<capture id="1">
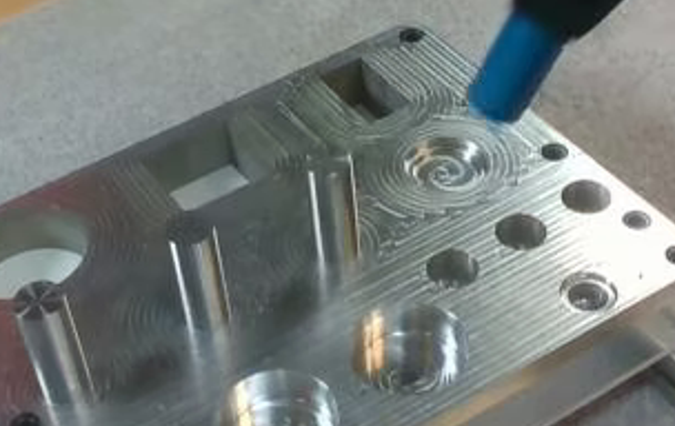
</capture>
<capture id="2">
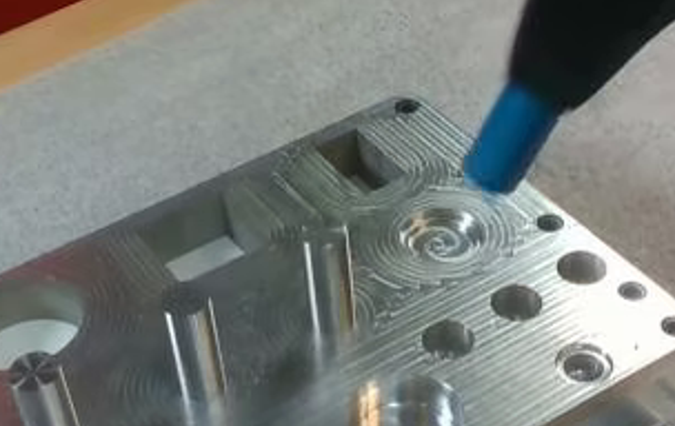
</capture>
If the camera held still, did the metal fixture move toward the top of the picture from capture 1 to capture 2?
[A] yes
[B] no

[B]

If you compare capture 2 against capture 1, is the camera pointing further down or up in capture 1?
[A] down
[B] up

[A]

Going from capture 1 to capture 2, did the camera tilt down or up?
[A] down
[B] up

[B]

